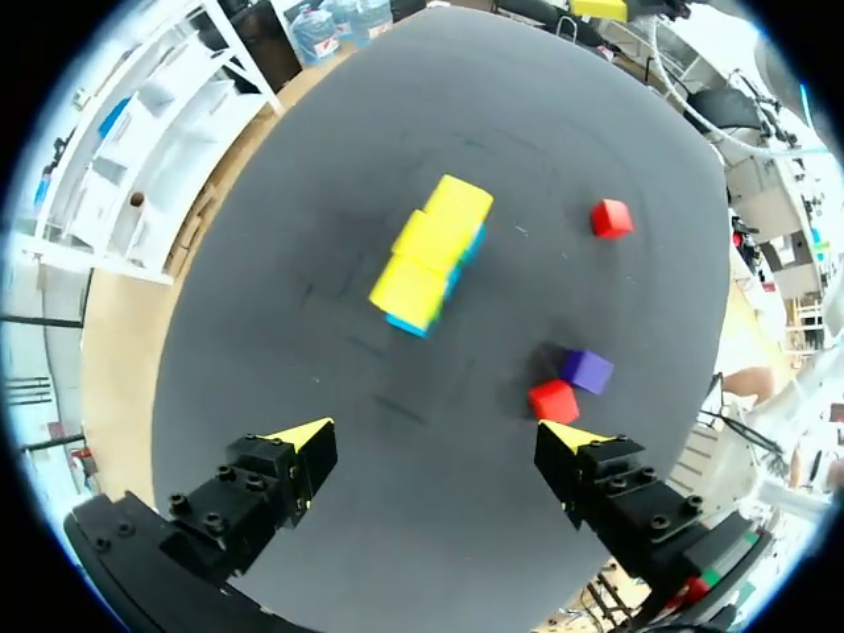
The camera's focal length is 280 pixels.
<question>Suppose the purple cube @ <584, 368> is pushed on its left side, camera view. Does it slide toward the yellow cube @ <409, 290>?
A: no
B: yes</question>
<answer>A: no</answer>
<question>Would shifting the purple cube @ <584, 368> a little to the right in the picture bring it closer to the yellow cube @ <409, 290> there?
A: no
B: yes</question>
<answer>A: no</answer>
